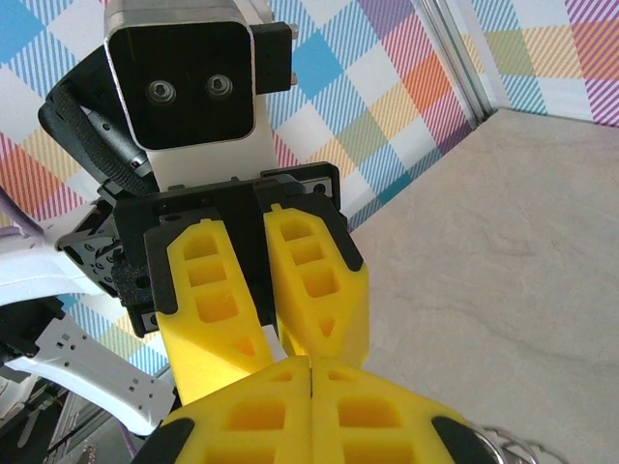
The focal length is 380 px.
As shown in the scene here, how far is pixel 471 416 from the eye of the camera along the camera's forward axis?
1.356 feet

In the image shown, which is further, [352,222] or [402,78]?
[352,222]

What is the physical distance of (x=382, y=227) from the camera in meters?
0.74

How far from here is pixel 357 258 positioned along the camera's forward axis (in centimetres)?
12.2

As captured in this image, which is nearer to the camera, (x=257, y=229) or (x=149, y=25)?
(x=149, y=25)

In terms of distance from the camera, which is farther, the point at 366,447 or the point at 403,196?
the point at 403,196

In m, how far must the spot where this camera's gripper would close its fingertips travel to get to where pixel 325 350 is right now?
0.008

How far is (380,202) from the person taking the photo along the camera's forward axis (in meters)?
0.86

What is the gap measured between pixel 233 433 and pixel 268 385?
1.6 centimetres

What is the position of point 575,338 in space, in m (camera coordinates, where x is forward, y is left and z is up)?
(0.403, -0.290, -0.113)

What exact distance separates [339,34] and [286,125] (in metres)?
0.19

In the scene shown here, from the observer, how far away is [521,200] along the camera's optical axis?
22.64 inches

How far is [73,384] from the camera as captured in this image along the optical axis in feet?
1.43

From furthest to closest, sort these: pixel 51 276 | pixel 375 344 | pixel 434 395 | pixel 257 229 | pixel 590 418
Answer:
1. pixel 375 344
2. pixel 434 395
3. pixel 590 418
4. pixel 51 276
5. pixel 257 229

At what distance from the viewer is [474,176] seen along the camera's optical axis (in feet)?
2.22

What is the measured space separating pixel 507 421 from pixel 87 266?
1.376 feet

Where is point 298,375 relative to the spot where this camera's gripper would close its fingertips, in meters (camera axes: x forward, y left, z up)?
(-0.013, 0.003, 0.005)

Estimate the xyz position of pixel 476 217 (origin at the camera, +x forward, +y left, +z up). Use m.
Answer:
(0.607, -0.275, 0.024)

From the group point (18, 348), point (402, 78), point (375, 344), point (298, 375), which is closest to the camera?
point (298, 375)

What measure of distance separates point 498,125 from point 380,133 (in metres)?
0.23

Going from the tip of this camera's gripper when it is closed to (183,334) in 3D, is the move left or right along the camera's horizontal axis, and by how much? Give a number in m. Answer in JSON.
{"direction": "left", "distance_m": 0.033}

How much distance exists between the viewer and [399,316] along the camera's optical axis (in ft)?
1.86

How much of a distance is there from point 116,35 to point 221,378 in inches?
4.16

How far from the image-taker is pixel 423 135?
32.47 inches

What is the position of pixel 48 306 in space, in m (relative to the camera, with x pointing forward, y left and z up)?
(0.424, 0.288, -0.083)

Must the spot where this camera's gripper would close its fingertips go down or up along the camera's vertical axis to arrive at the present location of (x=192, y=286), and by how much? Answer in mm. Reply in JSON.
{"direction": "up", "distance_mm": 19}

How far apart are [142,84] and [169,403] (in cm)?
49.9
